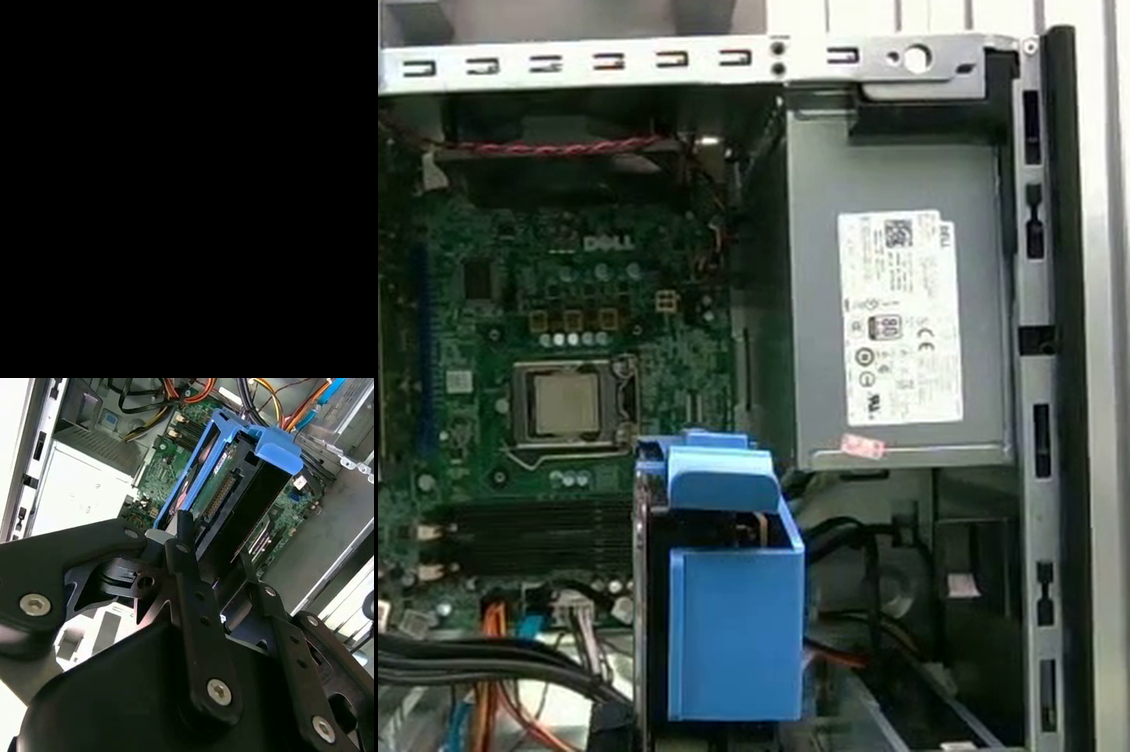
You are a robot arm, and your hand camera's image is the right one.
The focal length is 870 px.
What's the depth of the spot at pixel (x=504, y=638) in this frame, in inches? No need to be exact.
15 in
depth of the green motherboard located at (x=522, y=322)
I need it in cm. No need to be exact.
45 cm
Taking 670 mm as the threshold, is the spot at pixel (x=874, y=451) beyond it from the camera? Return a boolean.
false
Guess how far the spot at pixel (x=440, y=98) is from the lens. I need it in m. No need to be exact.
0.30 m
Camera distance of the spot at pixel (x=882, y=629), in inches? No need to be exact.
19 in
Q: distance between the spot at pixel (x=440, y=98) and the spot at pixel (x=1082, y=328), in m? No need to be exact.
0.24 m
